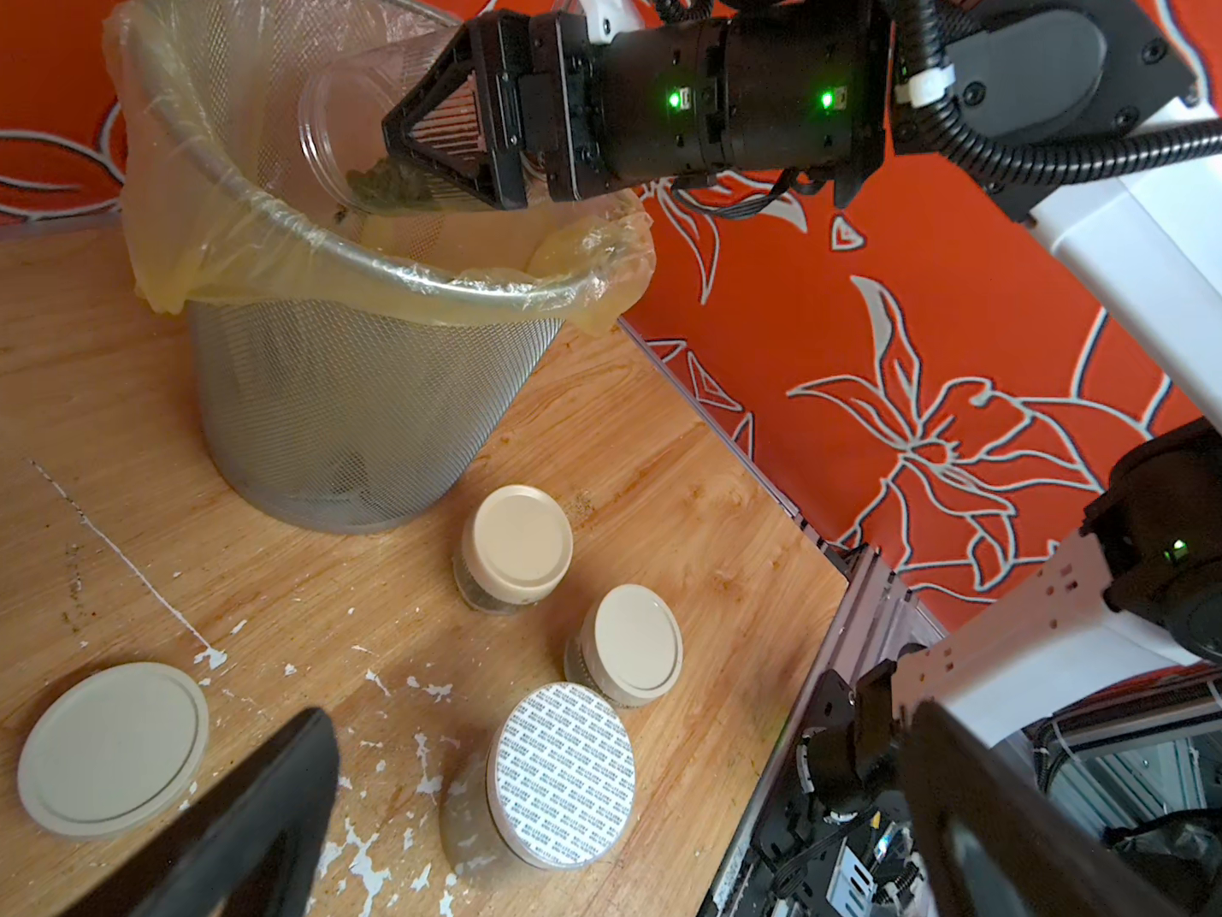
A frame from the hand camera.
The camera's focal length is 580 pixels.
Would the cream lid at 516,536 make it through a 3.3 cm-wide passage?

No

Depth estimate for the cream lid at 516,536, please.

43.3 cm

